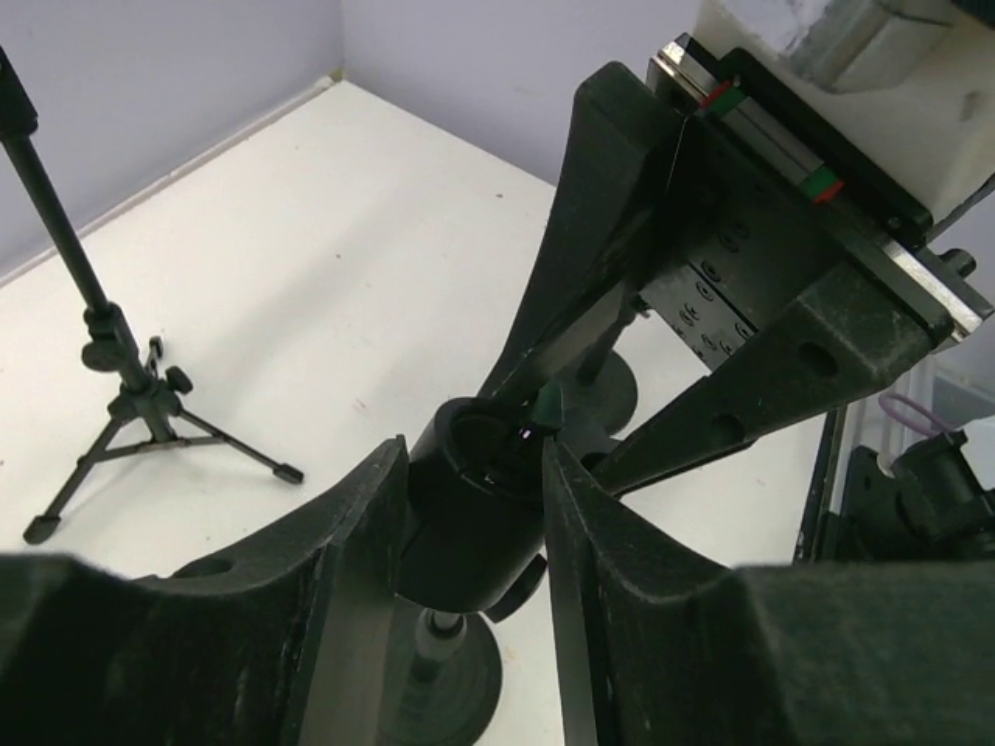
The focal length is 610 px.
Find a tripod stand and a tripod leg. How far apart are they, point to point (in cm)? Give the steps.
Tripod stand: at (150, 395), depth: about 39.9 cm
Tripod leg: at (42, 527), depth: about 40.6 cm
Difference in the image plane: about 11.8 cm
Depth difference = 40.6 - 39.9 = 0.7 cm
Straight-line distance = sqrt(difference in the image plane^2 + depth difference^2) = sqrt(11.8^2 + 0.7^2) = 11.8 cm
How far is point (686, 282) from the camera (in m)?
0.17
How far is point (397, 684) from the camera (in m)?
0.40
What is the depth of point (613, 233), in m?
0.14
